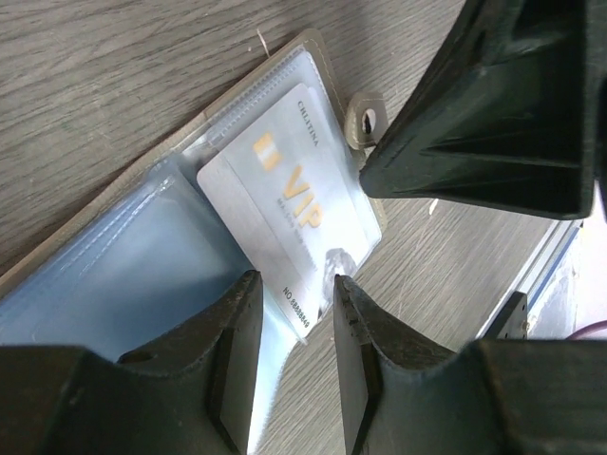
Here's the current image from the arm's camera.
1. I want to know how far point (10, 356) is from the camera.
I'd say 3.4 centimetres.
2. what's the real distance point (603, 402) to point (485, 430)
It's about 0.9 centimetres.
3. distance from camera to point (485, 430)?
About 3.4 centimetres from the camera.
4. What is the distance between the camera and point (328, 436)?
Roughly 21.8 centimetres.
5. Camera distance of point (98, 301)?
Looks like 11.6 centimetres.
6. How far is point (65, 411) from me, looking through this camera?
The camera is 3.2 centimetres from point (65, 411).
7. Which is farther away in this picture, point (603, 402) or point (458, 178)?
Point (458, 178) is more distant.
